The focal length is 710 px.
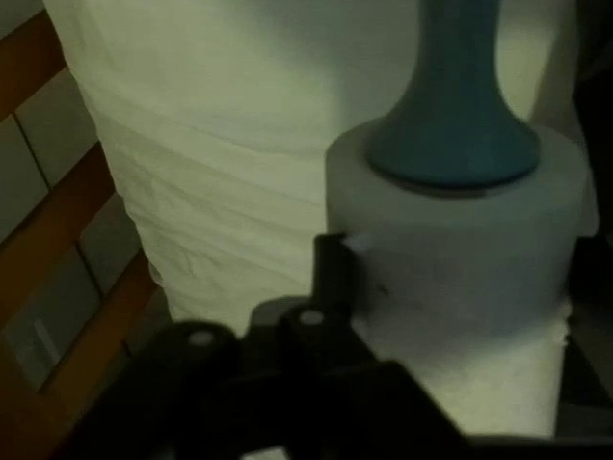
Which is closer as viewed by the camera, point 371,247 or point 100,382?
point 371,247

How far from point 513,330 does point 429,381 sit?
2.2 centimetres

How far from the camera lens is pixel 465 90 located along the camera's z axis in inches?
5.86

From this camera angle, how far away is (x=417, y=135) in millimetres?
155

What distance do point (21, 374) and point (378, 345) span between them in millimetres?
332

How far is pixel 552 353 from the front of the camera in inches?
6.60

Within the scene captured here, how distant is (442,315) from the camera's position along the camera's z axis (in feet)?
0.50

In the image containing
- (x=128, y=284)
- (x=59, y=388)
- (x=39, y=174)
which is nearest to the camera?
(x=59, y=388)

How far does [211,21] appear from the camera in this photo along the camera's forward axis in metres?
0.33

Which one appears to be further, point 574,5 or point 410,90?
point 574,5

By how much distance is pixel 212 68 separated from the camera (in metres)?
0.35

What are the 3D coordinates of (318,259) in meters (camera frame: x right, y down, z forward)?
(0.003, 0.006, 0.148)

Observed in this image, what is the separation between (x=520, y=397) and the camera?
6.65 inches

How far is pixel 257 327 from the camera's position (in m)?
0.13

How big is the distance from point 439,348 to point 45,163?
1517mm

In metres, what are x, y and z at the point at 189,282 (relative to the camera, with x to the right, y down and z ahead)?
(-0.078, 0.035, 0.478)

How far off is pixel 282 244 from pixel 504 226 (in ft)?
0.92

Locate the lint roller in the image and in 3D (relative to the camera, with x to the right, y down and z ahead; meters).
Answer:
(460, 148), at (0.033, -0.018, 0.151)
